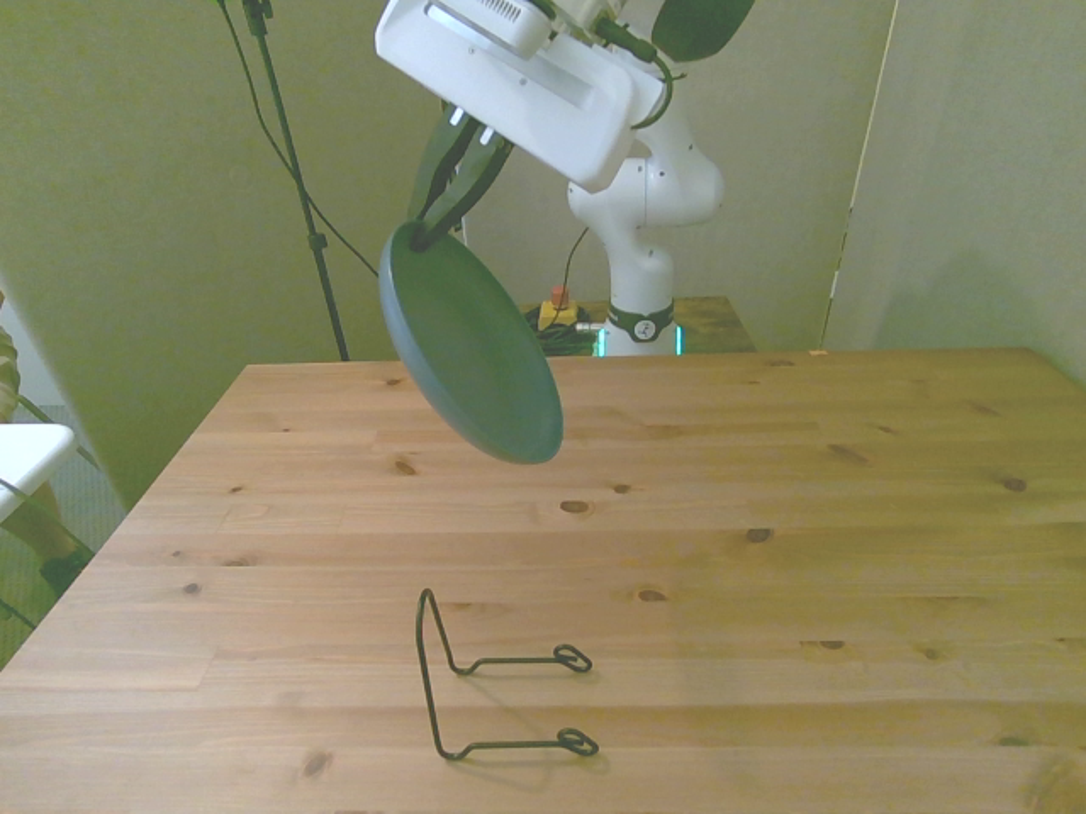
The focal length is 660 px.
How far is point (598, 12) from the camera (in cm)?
41.7
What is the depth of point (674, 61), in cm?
52.6
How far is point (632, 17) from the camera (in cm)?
50.6
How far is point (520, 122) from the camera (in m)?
0.433
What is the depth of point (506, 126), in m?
0.437
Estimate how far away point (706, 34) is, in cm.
49.4
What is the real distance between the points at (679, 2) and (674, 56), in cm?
4.3
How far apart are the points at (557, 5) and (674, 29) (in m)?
0.133
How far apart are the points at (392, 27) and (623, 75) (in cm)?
17.4
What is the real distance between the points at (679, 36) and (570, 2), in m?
0.130
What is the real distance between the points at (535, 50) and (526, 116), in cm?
4.1
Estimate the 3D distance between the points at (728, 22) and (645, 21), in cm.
6.2
